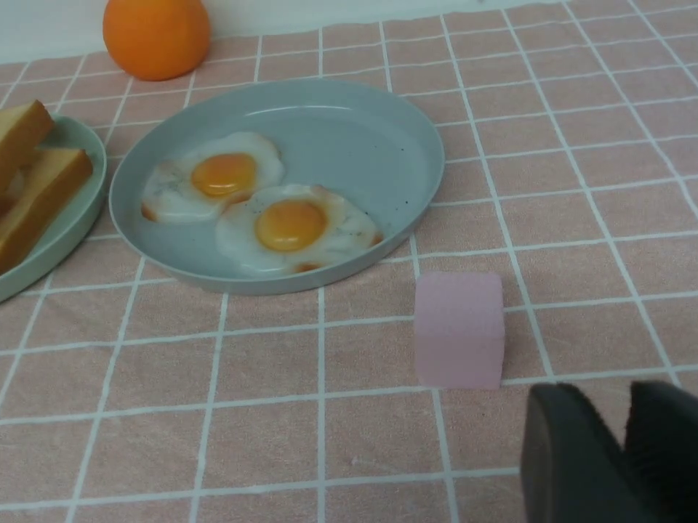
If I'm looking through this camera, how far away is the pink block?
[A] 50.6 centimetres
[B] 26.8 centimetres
B
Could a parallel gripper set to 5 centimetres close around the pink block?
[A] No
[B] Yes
B
